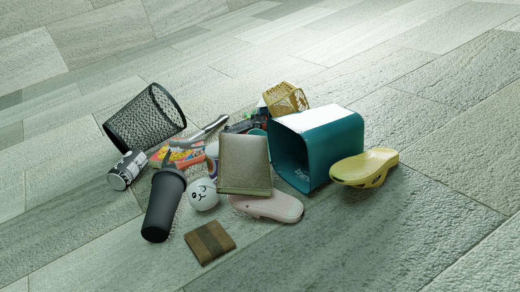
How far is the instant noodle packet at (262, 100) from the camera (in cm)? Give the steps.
Opposite edges: (275, 83), (260, 107)
Real span across the line of sight ≈ 11.0 cm
Span in the image = √((275 - 260)² + (107 - 83)²) = 28 px
Focal length ≈ 370 px
Distance from the camera = focal length × real span / span in the image = 370 × 11.0 / 28 = 145.4 cm
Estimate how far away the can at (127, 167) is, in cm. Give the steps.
Opposite edges: (143, 151), (111, 186)
Real span across the line of sight ≈ 16.1 cm
Span in the image = √((143 - 111)² + (186 - 151)²) = 47 px
Distance from the camera = focal length × real span / span in the image = 370 × 16.1 / 47 = 126.7 cm
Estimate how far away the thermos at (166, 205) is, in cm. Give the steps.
Opposite edges: (173, 168), (149, 241)
Real span across the line of sight ≈ 22.0 cm
Span in the image = √((173 - 149)² + (241 - 168)²) = 77 px
Distance from the camera = focal length × real span / span in the image = 370 × 22.0 / 77 = 105.7 cm
